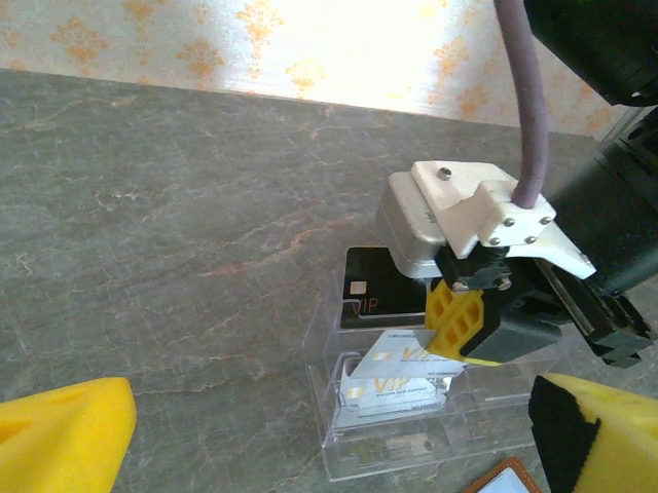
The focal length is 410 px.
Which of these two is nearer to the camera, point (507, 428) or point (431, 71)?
point (507, 428)

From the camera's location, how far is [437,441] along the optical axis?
30.2 cm

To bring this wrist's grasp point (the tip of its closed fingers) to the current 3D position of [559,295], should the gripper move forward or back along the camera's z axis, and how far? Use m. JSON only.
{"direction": "forward", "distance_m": 0.074}

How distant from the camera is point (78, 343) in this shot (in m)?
0.286

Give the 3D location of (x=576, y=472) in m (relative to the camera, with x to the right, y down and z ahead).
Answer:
(0.049, 0.043, 0.077)

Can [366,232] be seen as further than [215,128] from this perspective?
No

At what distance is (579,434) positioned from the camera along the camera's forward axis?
0.076 meters

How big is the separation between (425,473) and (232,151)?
37.8 cm

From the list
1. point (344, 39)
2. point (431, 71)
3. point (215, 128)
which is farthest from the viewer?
point (431, 71)

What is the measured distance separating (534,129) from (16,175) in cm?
43.4

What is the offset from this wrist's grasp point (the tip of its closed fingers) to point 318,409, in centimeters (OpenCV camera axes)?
(-0.5, 8.4, 20.3)

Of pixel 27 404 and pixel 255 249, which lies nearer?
pixel 27 404

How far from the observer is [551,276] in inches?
6.65

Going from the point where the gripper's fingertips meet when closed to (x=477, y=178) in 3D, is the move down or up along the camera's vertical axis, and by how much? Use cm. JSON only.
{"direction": "up", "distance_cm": 6.4}

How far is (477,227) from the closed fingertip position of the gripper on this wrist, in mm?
75

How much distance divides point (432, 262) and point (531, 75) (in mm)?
72

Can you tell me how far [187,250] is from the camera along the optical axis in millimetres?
364

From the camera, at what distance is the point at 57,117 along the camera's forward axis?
44.0 centimetres

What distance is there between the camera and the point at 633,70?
152 mm

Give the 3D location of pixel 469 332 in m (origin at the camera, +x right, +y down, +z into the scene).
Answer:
(0.075, 0.044, 0.207)

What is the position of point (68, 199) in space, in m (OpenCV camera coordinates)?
(-0.235, -0.044, 0.369)

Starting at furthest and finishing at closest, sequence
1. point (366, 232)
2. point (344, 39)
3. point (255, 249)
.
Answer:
point (344, 39) > point (366, 232) > point (255, 249)

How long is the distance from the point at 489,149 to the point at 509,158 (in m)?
0.034

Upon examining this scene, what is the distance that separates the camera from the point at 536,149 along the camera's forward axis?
0.114 meters

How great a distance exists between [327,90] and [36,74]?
1.221 ft

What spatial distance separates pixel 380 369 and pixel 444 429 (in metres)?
0.100

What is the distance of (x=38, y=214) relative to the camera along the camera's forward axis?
0.351 m
